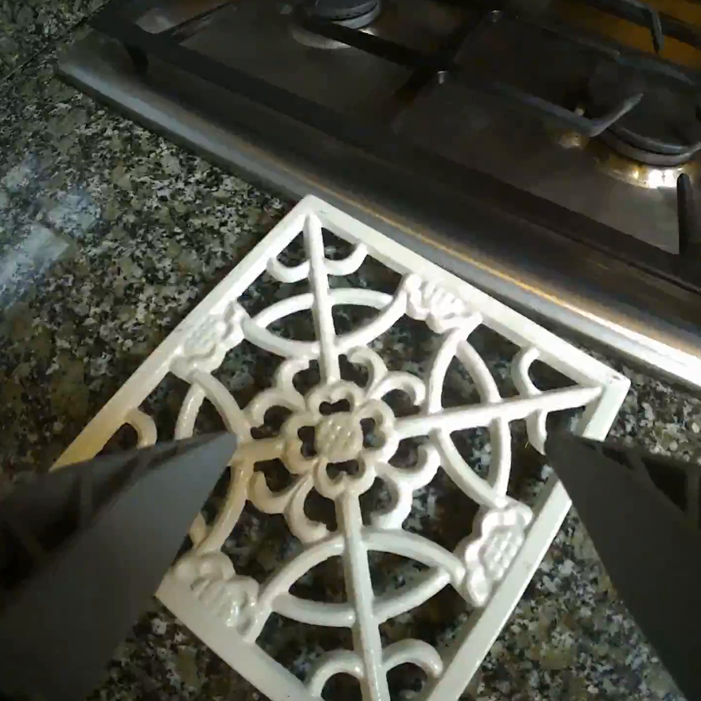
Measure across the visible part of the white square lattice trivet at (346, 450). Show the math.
True size ≈ 17.1 cm
Edge pixels: (210, 648), (464, 281)
Size in the image = √((464 - 210)² + (648 - 281)²) = 446 px
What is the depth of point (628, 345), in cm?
21.3
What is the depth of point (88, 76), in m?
0.303
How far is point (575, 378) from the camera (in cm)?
19.2
